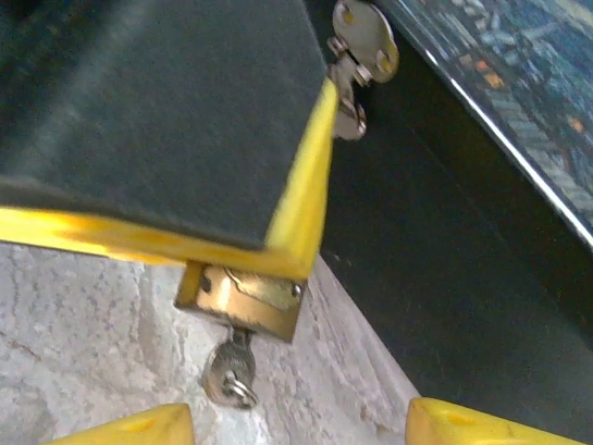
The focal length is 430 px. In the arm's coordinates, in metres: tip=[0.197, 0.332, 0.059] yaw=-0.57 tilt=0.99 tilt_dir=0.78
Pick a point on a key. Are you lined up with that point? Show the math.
Key: pixel (231, 365)
Spot straight below the gripper: (257, 443)
Error right in the picture ≈ -0.016 m
Error up in the picture ≈ 0.011 m
Picture right, in the arm's axes = (cos(yaw), sin(yaw)) = (cos(-0.57), sin(-0.57)) = (0.842, -0.540)
Picture up, in the arm's axes = (-sin(yaw), cos(yaw)) = (0.540, 0.842)
Move = error right · picture right + error up · picture up = -0.016 · (0.842, -0.540) + 0.011 · (0.540, 0.842) = (-0.008, 0.018) m
Goal = tip + move = (0.197, 0.332) + (-0.008, 0.018) = (0.189, 0.350) m
Distance to move = √((-0.008)² + 0.018²) = 0.01970 m
Lined up (within 0.02 m)? 0.01970 < 0.02, so yes
